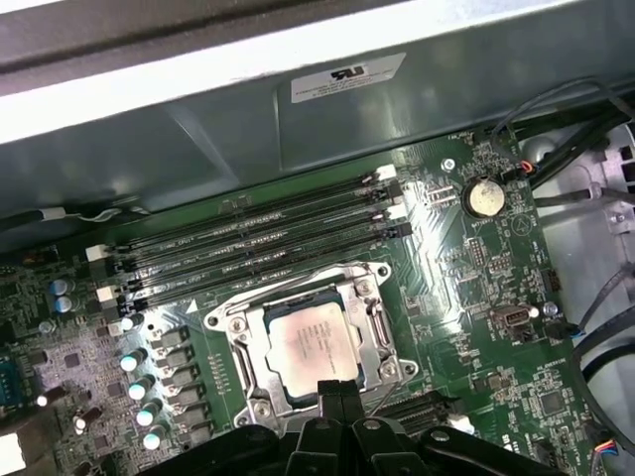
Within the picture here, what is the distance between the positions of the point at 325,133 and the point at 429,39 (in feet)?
0.295

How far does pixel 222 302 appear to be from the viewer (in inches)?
8.18

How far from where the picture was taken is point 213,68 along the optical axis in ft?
0.204

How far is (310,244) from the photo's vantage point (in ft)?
0.690

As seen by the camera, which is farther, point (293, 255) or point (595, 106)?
point (595, 106)

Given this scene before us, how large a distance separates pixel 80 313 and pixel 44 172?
109mm

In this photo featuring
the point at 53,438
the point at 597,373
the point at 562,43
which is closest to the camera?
the point at 562,43

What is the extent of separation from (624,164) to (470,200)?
0.338 feet

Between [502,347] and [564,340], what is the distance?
0.123ft

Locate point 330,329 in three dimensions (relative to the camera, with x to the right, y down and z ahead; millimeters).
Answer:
(8, 45, 204)

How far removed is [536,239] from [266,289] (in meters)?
0.155

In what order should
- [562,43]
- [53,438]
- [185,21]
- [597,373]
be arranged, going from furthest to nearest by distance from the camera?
[597,373] → [53,438] → [562,43] → [185,21]

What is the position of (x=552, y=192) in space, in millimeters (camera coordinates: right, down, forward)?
(146, -30, 240)

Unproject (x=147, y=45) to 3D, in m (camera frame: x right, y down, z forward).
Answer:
(-0.026, -0.031, 0.061)

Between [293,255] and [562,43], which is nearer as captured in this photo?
[562,43]

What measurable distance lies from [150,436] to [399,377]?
131 mm

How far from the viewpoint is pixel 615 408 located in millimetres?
238

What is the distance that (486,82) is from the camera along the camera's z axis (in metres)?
0.147

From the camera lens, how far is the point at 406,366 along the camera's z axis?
0.216m

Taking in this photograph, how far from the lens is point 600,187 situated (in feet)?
0.778

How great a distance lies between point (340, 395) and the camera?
140 mm

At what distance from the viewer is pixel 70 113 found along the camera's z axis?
0.060 meters
